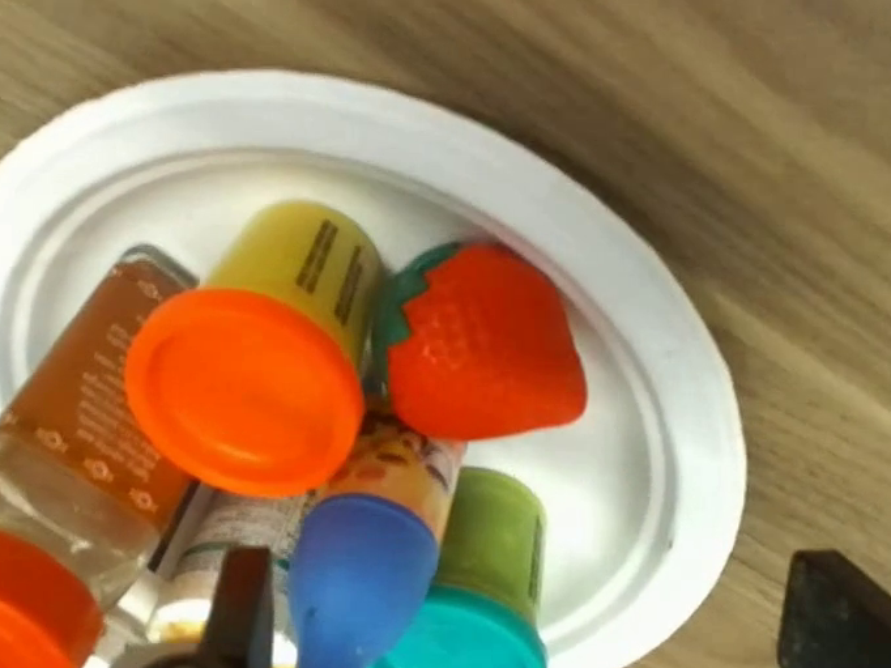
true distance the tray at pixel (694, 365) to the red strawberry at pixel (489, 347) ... 46 millimetres
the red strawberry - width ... 42 millimetres
